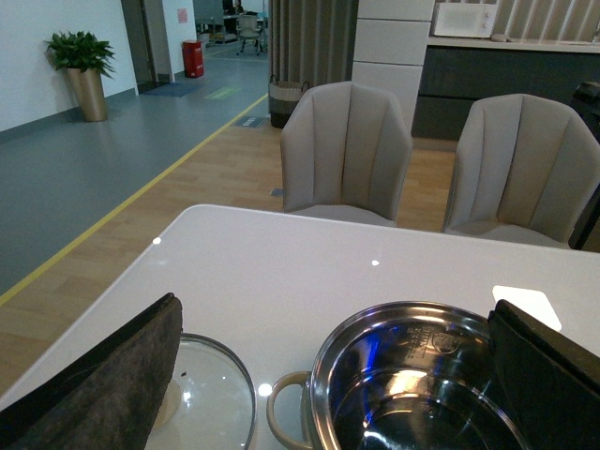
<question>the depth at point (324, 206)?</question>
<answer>150.0 cm</answer>
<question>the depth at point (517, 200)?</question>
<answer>131.6 cm</answer>
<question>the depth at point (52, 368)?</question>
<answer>49.5 cm</answer>
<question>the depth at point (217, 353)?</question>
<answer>51.4 cm</answer>
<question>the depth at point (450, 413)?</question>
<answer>39.8 cm</answer>
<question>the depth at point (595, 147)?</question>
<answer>111.8 cm</answer>
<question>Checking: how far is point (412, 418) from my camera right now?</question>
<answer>39.8 cm</answer>
